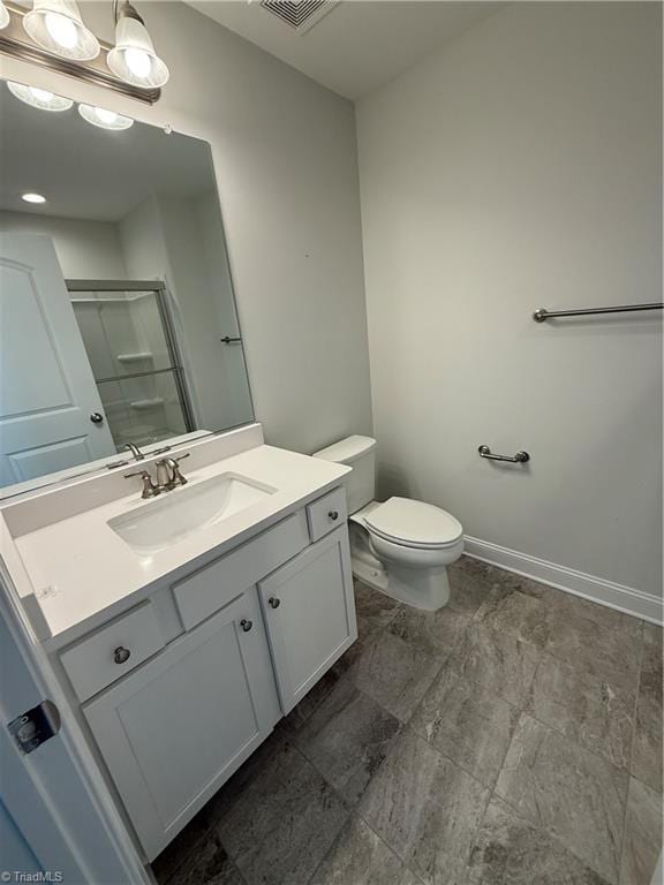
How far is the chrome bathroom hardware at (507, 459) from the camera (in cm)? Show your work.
Endpoints: (477, 451), (530, 460)
Real span ≈ 25.4 cm
Apparent span = sqrt((530 - 477)^2 + (460 - 451)^2) = 54 px
Focal length ≈ 370 px
Depth = focal length * real span / apparent span = 370 * 25.4 / 54 = 174.0 cm
